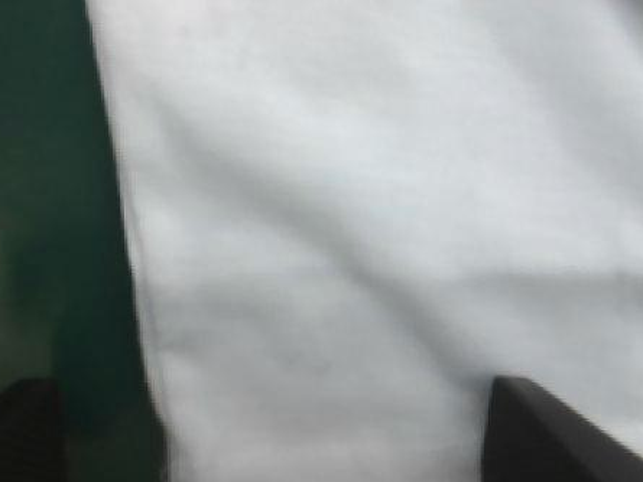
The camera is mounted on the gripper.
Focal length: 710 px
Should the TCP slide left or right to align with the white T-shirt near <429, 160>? Right.
